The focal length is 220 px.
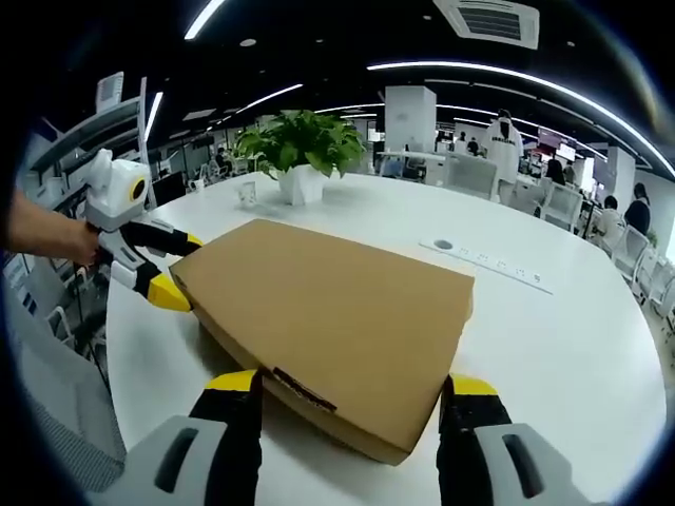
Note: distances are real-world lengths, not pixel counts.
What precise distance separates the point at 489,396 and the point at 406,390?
1.59 inches

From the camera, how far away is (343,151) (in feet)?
1.86

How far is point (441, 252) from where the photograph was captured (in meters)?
0.40

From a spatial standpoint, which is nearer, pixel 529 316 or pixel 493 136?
pixel 529 316

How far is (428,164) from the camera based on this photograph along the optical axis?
270.6 centimetres

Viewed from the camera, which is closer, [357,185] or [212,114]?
[357,185]

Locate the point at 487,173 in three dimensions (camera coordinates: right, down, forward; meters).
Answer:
(1.063, -0.754, 1.333)

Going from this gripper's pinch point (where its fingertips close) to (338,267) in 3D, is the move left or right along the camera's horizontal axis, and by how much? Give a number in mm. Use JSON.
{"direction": "left", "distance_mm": 19}

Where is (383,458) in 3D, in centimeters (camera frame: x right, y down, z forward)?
(1.9, 10.0, 8.8)

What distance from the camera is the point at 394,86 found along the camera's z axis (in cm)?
382.3

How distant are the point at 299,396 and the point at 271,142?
0.64 metres

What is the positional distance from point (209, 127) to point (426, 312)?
764.6 cm

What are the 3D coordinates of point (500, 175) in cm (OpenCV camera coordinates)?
(169.8, -108.1, 188.8)

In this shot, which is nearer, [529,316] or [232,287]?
[232,287]

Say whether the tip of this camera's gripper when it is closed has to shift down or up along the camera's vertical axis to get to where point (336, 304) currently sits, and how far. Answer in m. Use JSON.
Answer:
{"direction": "up", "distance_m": 0.035}

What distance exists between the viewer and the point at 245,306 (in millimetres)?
144

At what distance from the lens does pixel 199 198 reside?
0.97 meters

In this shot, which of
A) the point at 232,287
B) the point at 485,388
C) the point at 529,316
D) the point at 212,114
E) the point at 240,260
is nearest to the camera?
the point at 485,388

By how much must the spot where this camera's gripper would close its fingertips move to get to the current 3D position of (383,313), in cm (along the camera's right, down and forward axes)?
(1.0, -3.0, 0.6)

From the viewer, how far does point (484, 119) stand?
430.6 centimetres

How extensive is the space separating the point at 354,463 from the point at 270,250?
0.21 meters

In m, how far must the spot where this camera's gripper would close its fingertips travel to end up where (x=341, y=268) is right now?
0.08

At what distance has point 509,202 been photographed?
2031 millimetres

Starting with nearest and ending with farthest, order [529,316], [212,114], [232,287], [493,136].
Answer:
[232,287], [529,316], [493,136], [212,114]

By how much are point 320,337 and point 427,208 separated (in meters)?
0.61

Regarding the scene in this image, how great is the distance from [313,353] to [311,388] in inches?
0.82

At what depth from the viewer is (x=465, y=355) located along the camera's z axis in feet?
0.69
